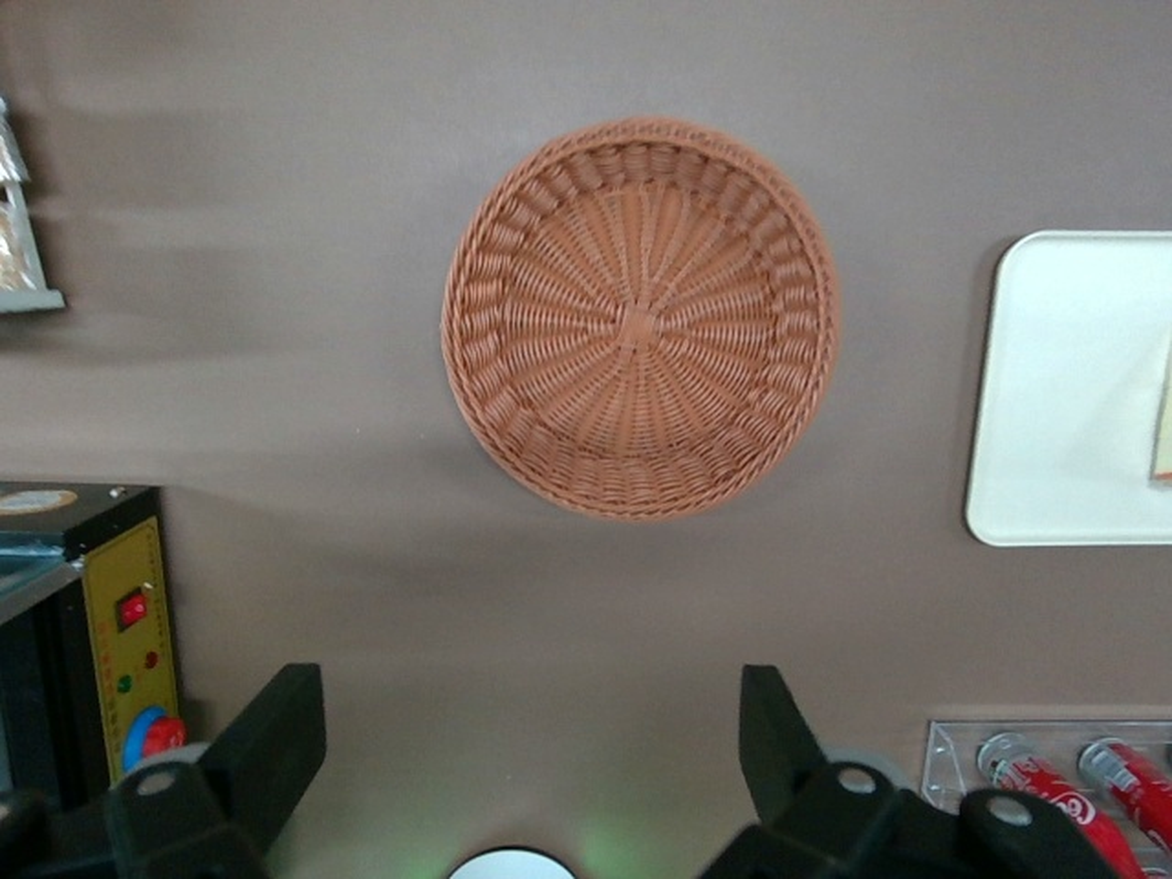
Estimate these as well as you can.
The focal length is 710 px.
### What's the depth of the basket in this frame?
56.0 cm

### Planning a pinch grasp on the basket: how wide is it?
28.8 cm

